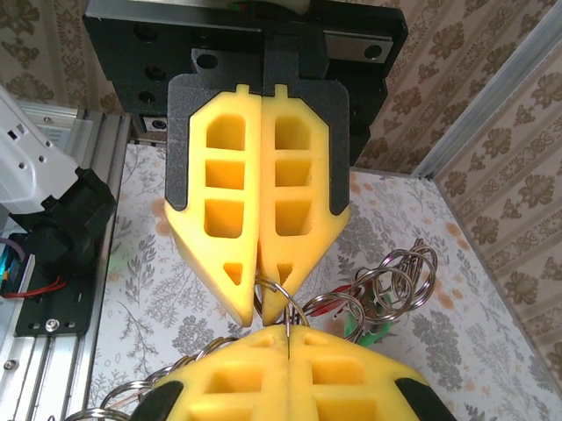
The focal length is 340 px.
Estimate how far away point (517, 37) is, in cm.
65.8
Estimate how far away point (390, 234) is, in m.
0.683
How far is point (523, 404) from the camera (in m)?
0.533
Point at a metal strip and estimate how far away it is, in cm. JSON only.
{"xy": [545, 37], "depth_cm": 64.4}
